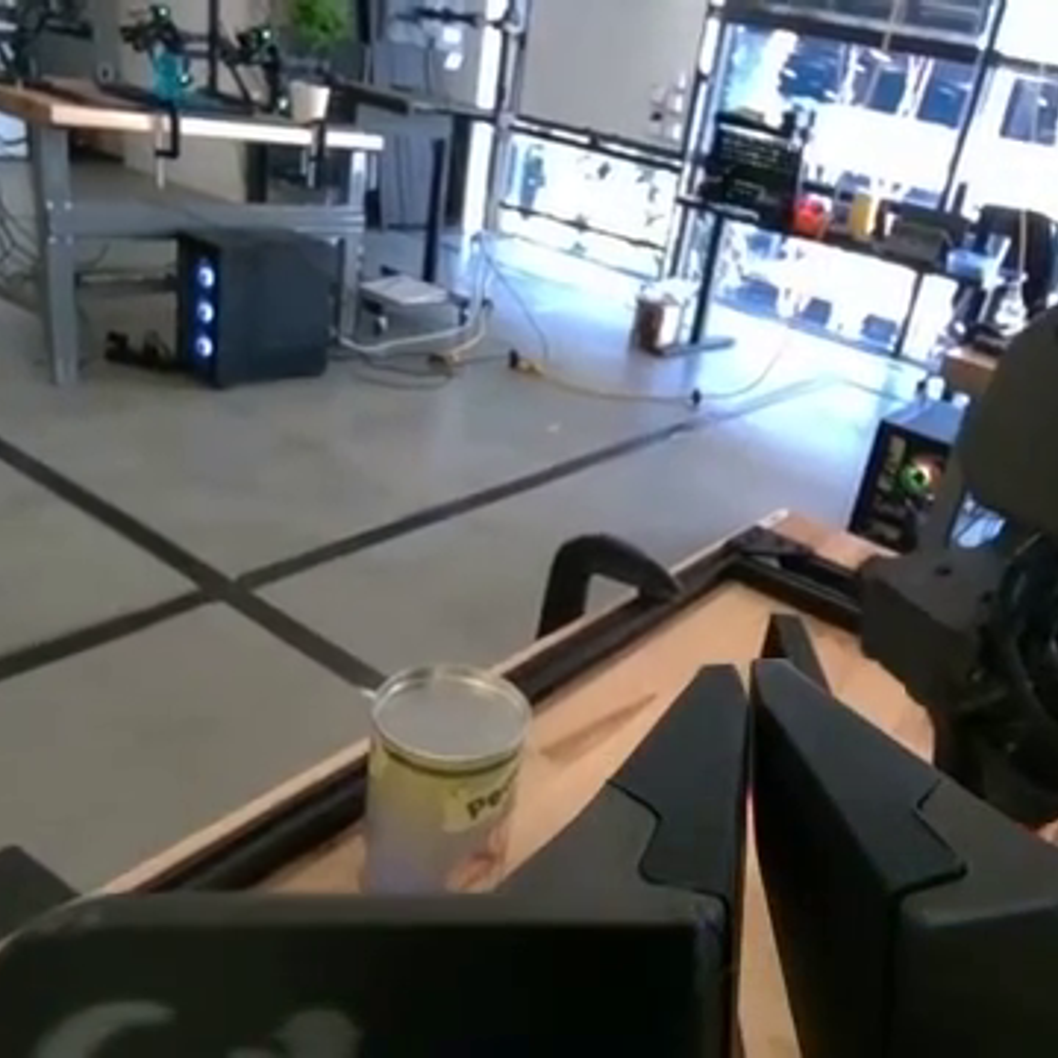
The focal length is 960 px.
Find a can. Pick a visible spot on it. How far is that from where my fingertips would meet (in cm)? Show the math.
Where the fingertips would meet: at (744, 704), depth ≈ 11.0 cm
Can: at (448, 706), depth ≈ 41.9 cm
Forward = object depth - fingertip depth = 41.9 - 11.0 = 30.9 cm
Right of the fingertips ≈ -10.2 cm
Down from the fingertips ≈ 5.5 cm
Distance = sqrt(forward^2 + right^2 + down^2) = sqrt(30.9^2 + (-10.2)^2 + 5.5^2) = 33.0 cm
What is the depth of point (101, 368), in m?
3.278
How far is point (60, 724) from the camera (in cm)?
170.8
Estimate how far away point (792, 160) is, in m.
4.315
